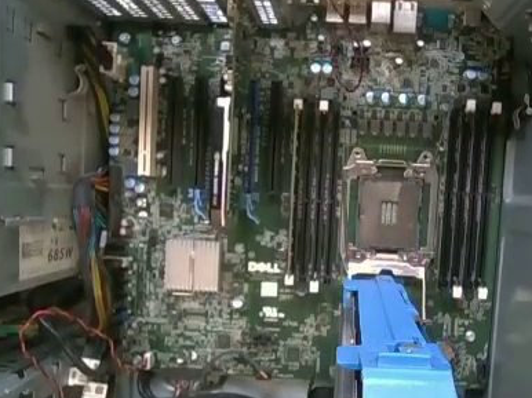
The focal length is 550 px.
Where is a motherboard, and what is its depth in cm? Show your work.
Position in the image: (290, 161)
Endpoints: (111, 184), (498, 199)
Apparent span = √((498 − 111)² + (199 − 184)²) = 387 px
Real span ≈ 31.8 cm
Distance from the camera = focal length × real span ÷ apparent span = 550 × 31.8 ÷ 387 = 45.2 cm
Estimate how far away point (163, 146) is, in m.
0.448
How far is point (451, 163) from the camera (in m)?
0.448
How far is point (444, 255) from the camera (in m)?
0.454
